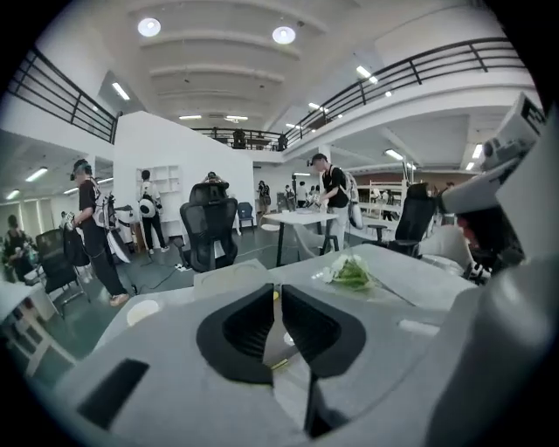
Need to know how much deeper the spot at pixel (x=223, y=111) is than the box lid @ (x=231, y=276). [m]
About 5.36 m.
Answer this for the image: the spot at pixel (x=222, y=304) closer to the camera than the spot at pixel (x=265, y=141)?
Yes.
Between the spot at pixel (x=321, y=149) and the spot at pixel (x=186, y=136), which is further from where the shot was taken?
The spot at pixel (x=321, y=149).
